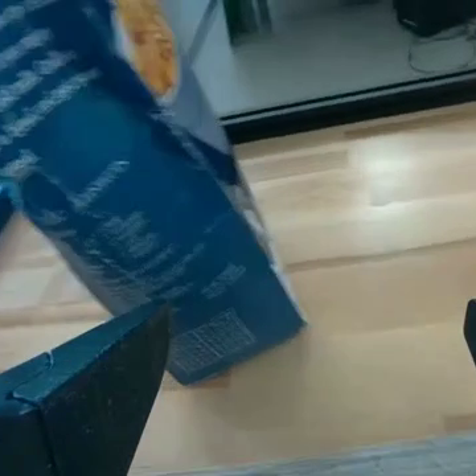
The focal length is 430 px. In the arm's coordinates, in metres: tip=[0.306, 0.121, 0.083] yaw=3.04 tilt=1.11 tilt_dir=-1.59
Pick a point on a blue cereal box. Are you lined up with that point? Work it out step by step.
Blue cereal box: at (119, 198)
Where the gripper would land, going straight down: (345, 443)
Error right in the picture: about -0.054 m
Error up in the picture: about 0.033 m
Picture right, in the arm's axes = (cos(yaw), sin(yaw)) = (cos(3.04), sin(3.04)) = (-0.995, 0.101)
Picture up, in the arm's axes = (-sin(yaw), cos(yaw)) = (-0.101, -0.995)
Move = error right * picture right + error up * picture up = -0.054 * (-0.995, 0.101) + 0.033 * (-0.101, -0.995) = (0.050, -0.038) m
Goal = tip + move = (0.306, 0.121) + (0.050, -0.038) = (0.356, 0.083) m
Length of the move = sqrt(0.050^2 + (-0.038)^2) = 0.063 m
Lined up (within 0.02 m)? 0.063 >= 0.02, so no
